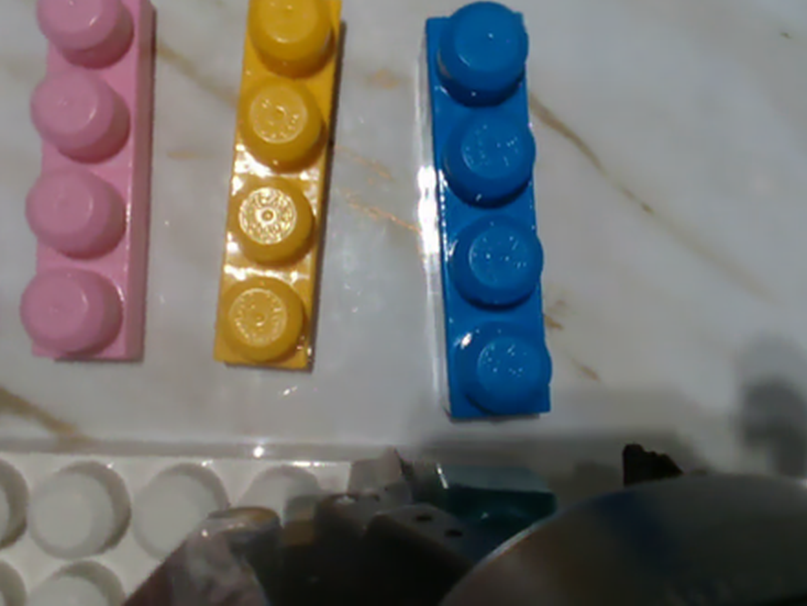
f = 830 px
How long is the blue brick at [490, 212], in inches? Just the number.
4.8

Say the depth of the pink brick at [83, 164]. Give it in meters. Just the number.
0.276

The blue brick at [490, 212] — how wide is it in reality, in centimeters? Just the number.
3.0

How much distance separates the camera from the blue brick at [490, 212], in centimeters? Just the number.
25.7

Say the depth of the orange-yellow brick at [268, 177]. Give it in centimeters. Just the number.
27.4

